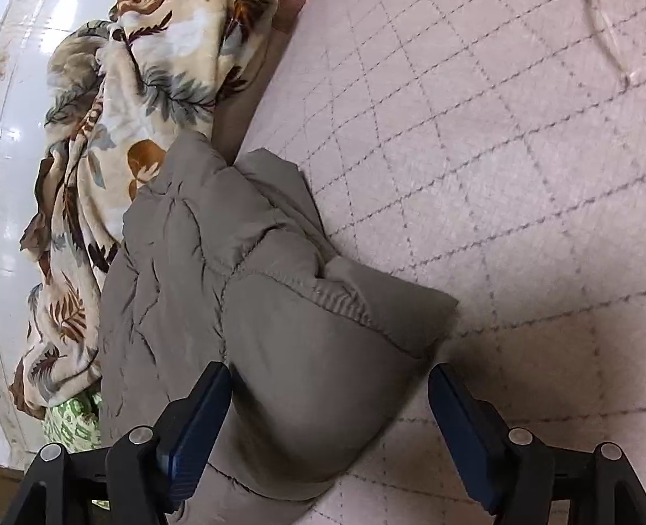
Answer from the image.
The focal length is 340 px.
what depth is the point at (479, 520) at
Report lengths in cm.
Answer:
9.2 centimeters
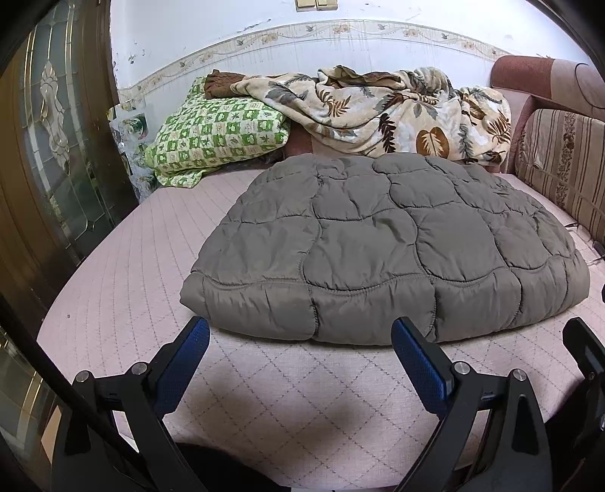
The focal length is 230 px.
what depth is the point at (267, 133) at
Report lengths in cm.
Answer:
58.0 centimeters
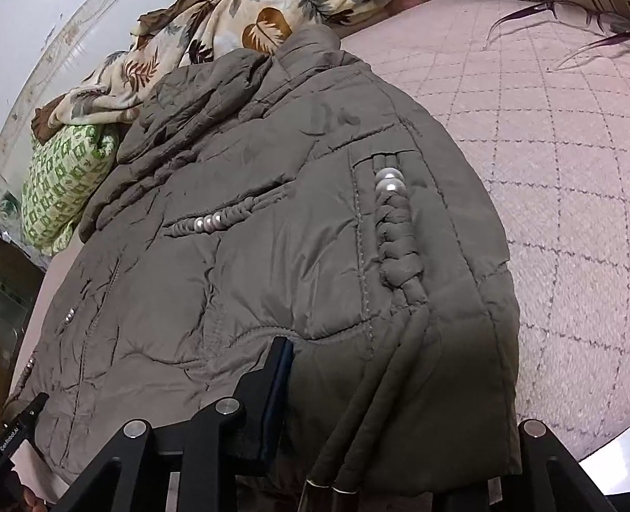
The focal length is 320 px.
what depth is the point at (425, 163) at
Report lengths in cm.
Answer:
12.0 centimeters
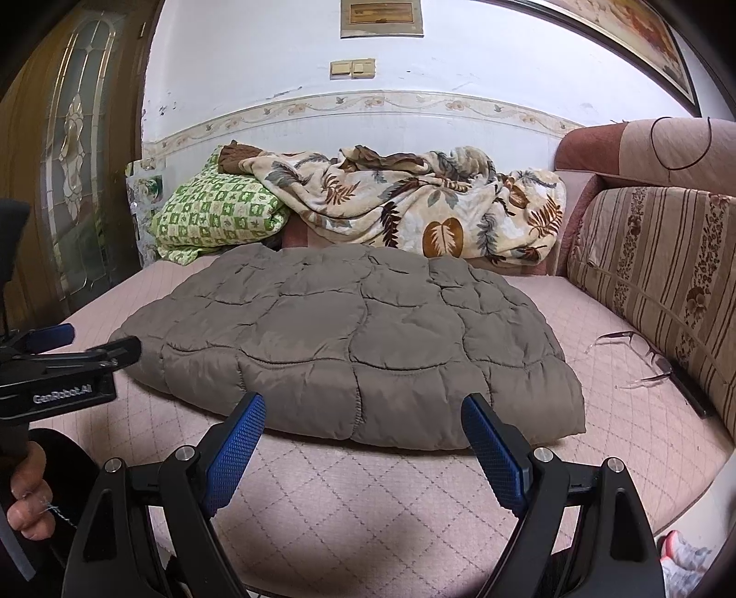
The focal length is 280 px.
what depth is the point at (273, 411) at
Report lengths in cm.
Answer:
21.3 centimeters
